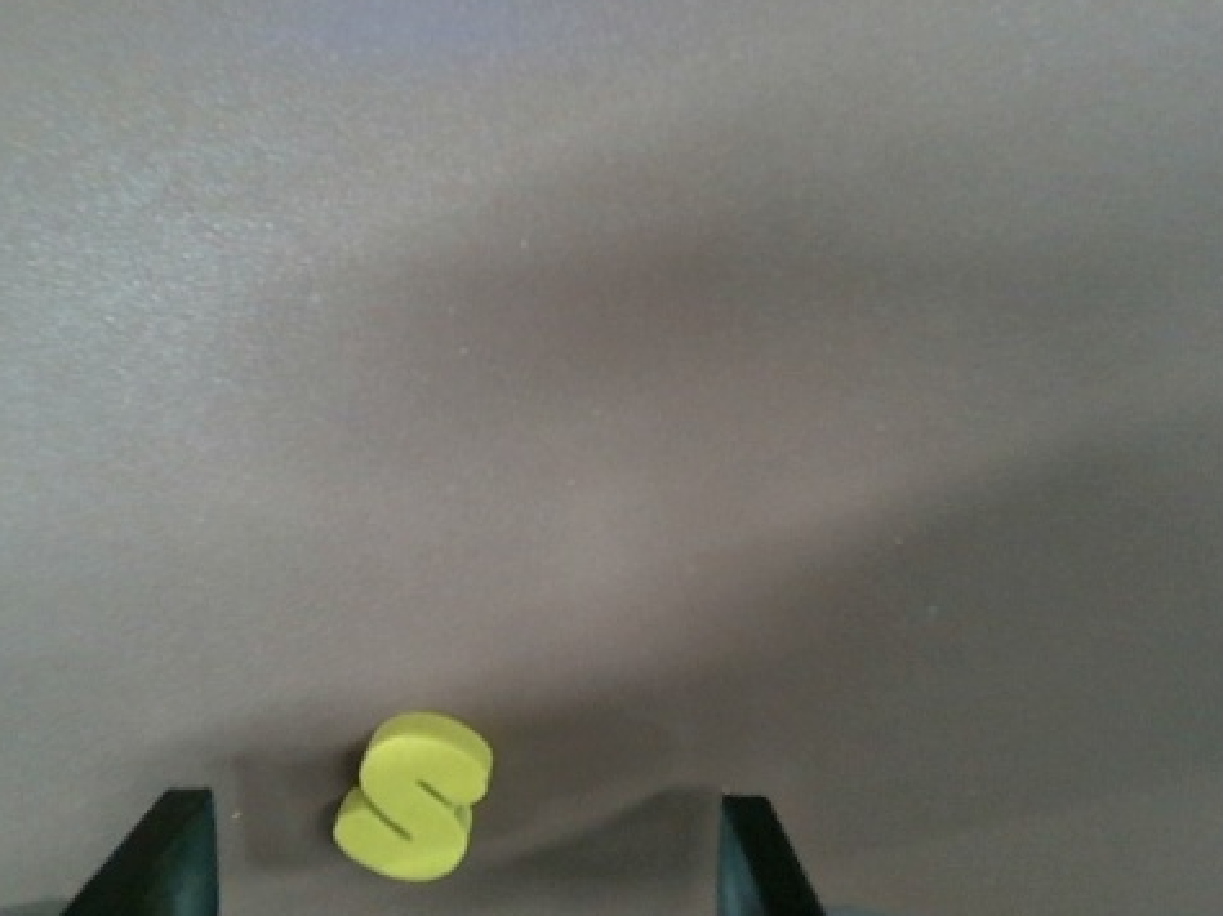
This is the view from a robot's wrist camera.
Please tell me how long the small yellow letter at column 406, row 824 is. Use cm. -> 2.6 cm, roughly.
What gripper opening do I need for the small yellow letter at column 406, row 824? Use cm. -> Looks like 1.8 cm.
